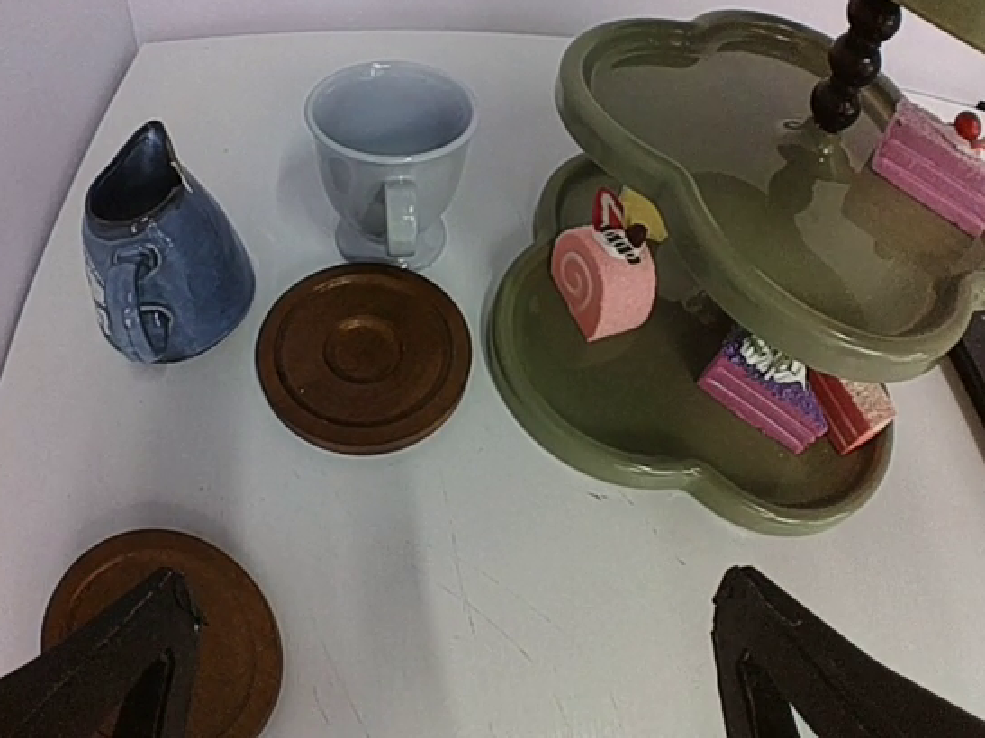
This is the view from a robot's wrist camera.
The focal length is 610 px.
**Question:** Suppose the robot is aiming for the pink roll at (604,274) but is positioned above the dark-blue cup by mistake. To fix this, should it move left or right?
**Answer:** right

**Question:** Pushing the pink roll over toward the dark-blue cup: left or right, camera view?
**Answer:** left

